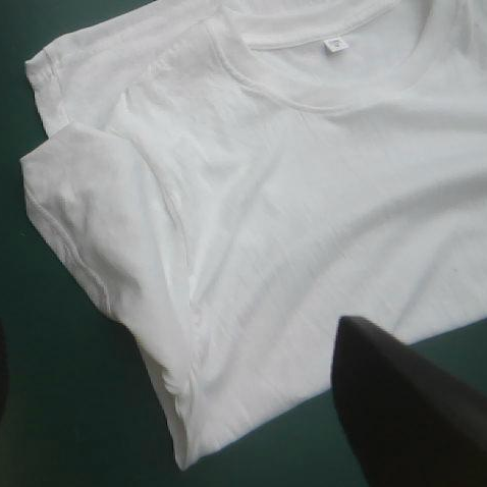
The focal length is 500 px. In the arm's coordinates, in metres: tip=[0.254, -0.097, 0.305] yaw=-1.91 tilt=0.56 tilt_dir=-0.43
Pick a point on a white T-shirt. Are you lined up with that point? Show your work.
White T-shirt: at (276, 185)
Going straight down, the gripper lands at: (156, 332)
Gap right in the picture ≈ 0.089 m
Gap up in the picture ≈ 0.100 m
Picture right, in the arm's axes = (cos(yaw), sin(yaw)) = (cos(-1.91), sin(-1.91)) = (-0.333, -0.943)
Picture up, in the arm's axes = (-sin(yaw), cos(yaw)) = (0.943, -0.333)
Move = gap right × picture right + gap up × picture up = 0.089 × (-0.333, -0.943) + 0.100 × (0.943, -0.333) = (0.065, -0.117) m
Goal = tip + move = (0.254, -0.097) + (0.065, -0.117) = (0.319, -0.214) m
Distance to move = √(0.065² + (-0.117)²) = 0.134 m
Lined up (within 0.02 m)? 0.134 ≥ 0.02, so no
